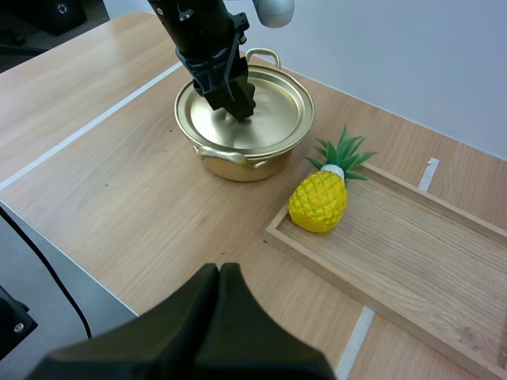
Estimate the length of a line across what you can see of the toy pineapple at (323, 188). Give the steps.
Physical size ≈ 12.2 cm
Edges: (299, 226), (356, 137)
Size in pixels = sqrt((356 - 299)^2 + (226 - 137)^2) = 106 px
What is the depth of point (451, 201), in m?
0.397
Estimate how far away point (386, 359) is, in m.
0.287
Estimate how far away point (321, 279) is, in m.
0.331
